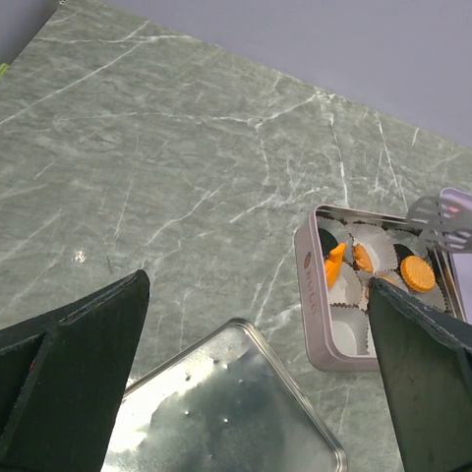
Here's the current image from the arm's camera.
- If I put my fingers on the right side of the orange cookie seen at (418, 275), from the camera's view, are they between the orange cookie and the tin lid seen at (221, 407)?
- No
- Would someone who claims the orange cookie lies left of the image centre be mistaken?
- Yes
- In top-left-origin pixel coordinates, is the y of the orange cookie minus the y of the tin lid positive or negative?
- Negative
